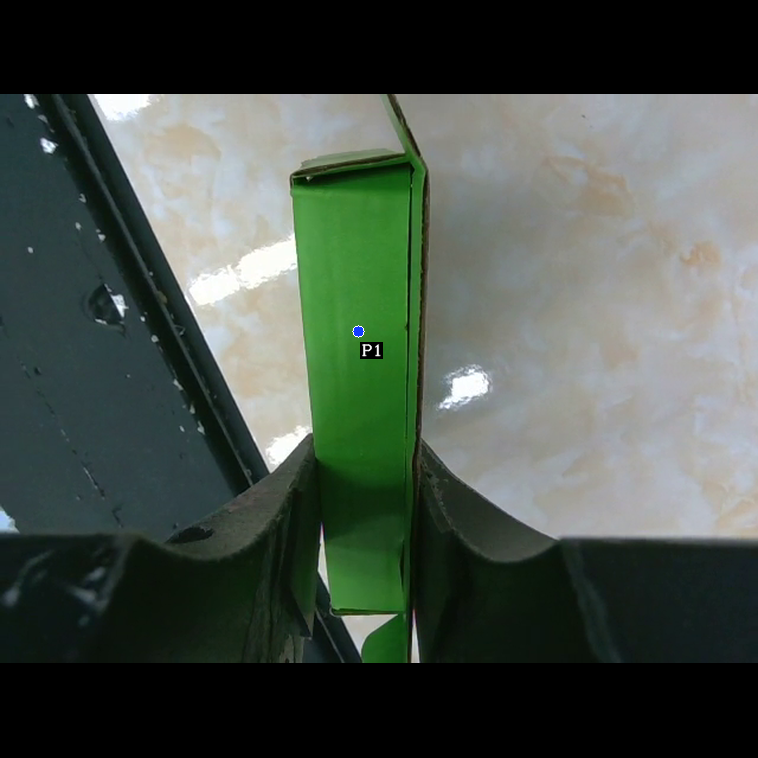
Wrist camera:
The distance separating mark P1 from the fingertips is 5.8 cm.
